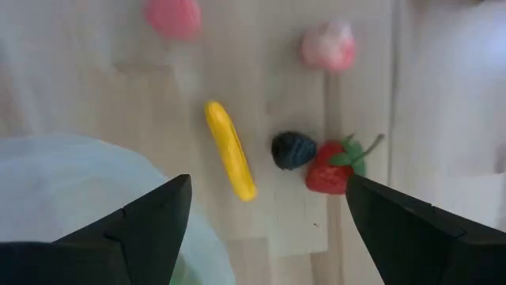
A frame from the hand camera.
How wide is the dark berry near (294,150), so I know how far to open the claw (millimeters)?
28mm
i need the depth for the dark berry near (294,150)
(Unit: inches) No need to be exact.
6in
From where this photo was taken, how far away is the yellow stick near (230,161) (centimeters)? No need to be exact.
17cm
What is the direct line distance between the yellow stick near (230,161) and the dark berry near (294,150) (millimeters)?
41mm
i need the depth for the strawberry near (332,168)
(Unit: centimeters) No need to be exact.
16cm
